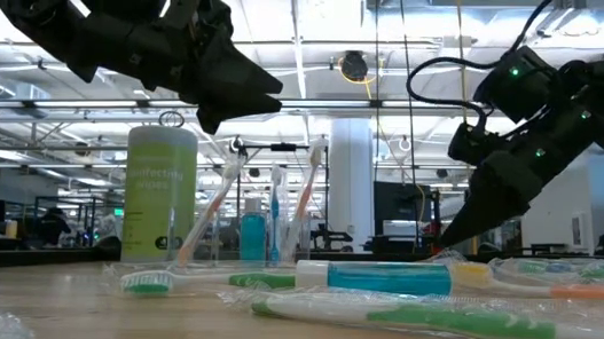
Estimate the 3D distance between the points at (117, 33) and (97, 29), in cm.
2.0
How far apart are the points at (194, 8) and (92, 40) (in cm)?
13.7
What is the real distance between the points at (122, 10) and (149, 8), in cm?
3.0
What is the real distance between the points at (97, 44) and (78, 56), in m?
0.026
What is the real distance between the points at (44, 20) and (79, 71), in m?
0.053
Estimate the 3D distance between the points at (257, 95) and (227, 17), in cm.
9.1
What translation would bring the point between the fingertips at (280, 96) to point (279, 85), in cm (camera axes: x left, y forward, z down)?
-0.1, -2.0, -0.5
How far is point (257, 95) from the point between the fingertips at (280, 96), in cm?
3.4
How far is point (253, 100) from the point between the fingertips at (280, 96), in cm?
3.5
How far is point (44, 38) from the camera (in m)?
0.373
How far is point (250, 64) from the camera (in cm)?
36.3
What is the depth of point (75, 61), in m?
0.371
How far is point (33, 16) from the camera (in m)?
0.356
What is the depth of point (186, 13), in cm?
29.9
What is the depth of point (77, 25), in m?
0.388
